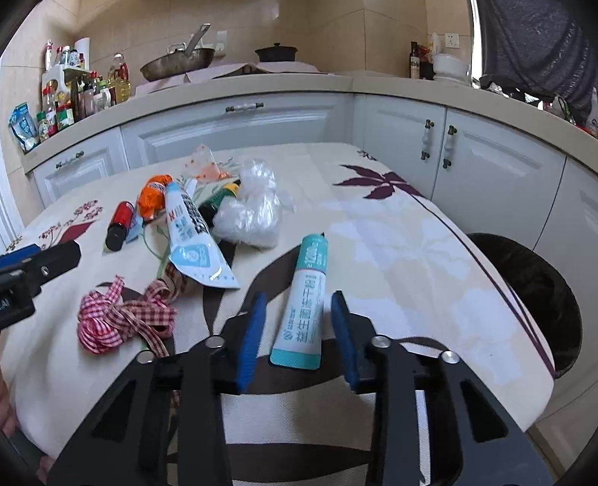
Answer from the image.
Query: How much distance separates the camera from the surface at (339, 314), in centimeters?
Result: 9.9
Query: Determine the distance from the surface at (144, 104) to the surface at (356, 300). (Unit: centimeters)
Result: 71.8
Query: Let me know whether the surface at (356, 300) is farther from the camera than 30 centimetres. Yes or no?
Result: no
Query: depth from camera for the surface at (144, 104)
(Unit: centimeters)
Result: 47.2
